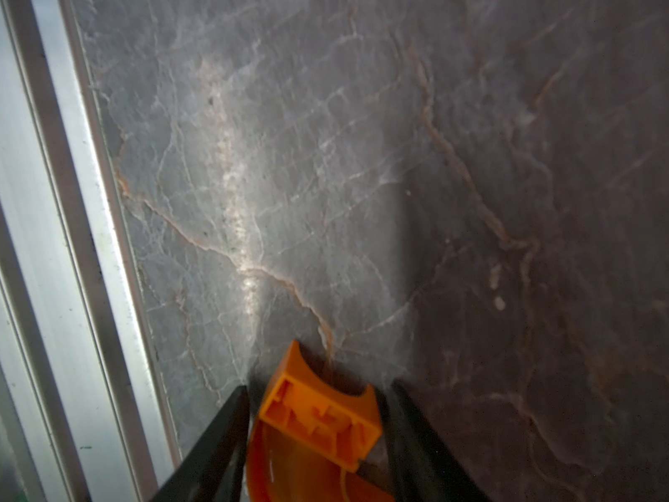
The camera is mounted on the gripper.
Along the camera's viewing axis, the orange elbow at [320, 416] is 7.9 centimeters out.
The distance between the camera and point [310, 277] comes out to 9.1 centimeters.
Taking depth into account, the orange elbow at [320, 416] and the floor at [350, 173] are 6.6 centimeters apart.
The real-world distance between point [306, 35] and point [480, 32] is approximately 4.8 centimeters.
Relative to the camera, the floor at [350, 173] sits at a depth of 8.5 centimeters.
From the viewpoint of this photo, point [441, 52] is 8.0 centimeters away.
